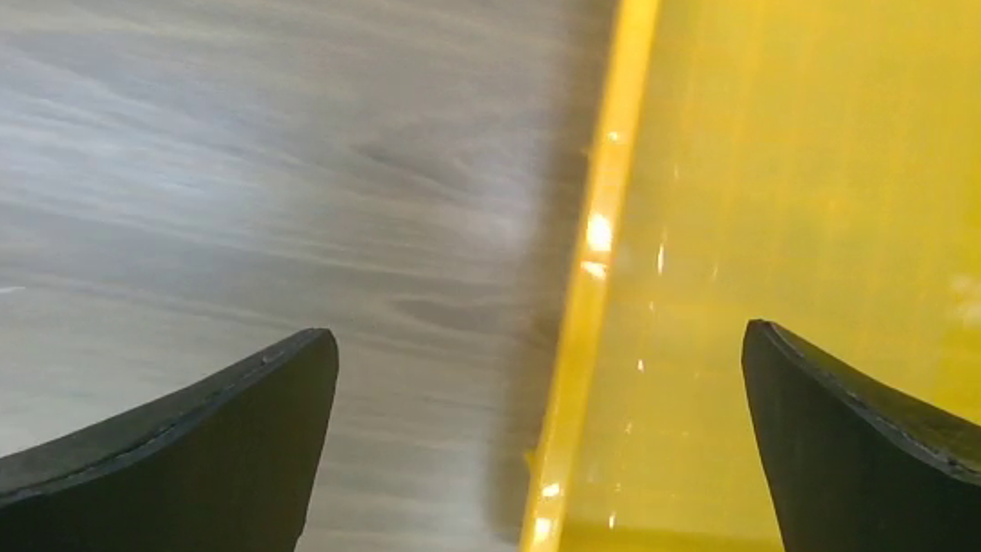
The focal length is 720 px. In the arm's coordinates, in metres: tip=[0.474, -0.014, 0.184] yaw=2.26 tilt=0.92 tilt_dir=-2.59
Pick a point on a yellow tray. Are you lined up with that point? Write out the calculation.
Yellow tray: pixel (866, 145)
Spot straight below the gripper: (492, 308)
Error right in the picture ≈ 0.167 m
Error up in the picture ≈ 0.069 m
Picture right, in the arm's axes = (cos(yaw), sin(yaw)) = (cos(2.26), sin(2.26)) = (-0.636, 0.772)
Picture up, in the arm's axes = (-sin(yaw), cos(yaw)) = (-0.772, -0.636)
Move = error right · picture right + error up · picture up = 0.167 · (-0.636, 0.772) + 0.069 · (-0.772, -0.636) = (-0.159, 0.085) m
Goal = tip + move = (0.474, -0.014) + (-0.159, 0.085) = (0.315, 0.071) m
Distance to move = √((-0.159)² + 0.085²) = 0.180 m
Lined up (within 0.02 m)? 0.180 ≥ 0.02, so no
